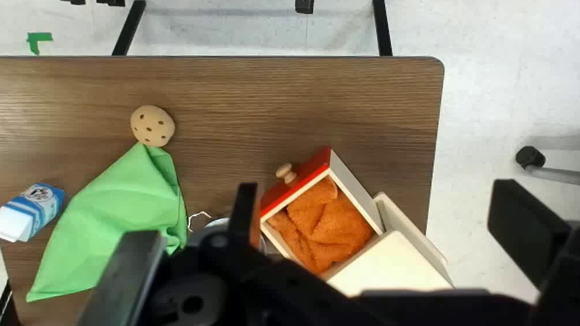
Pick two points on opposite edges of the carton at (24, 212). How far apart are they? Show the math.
True span ≈ 5.0 cm
Edge pixels: (13, 198), (39, 230)
Span in the image = √((39 - 13)² + (230 - 198)²) = 41 px
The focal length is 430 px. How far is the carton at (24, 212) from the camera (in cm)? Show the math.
Distance = focal length · true span / span in the image = 430 · 5.0 / 41 = 52.4 cm
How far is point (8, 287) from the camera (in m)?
0.659
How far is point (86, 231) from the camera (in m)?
0.597
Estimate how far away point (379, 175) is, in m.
0.566
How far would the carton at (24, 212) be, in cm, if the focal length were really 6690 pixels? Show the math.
Distance = focal length · true span / span in the image = 6690 · 5.0 / 41 = 815.9 cm
